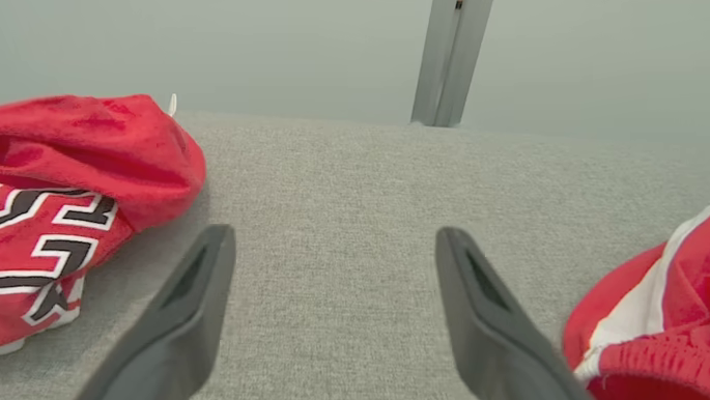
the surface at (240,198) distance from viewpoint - 299 millimetres.
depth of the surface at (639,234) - 314 millimetres.
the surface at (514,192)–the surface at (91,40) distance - 586 millimetres.
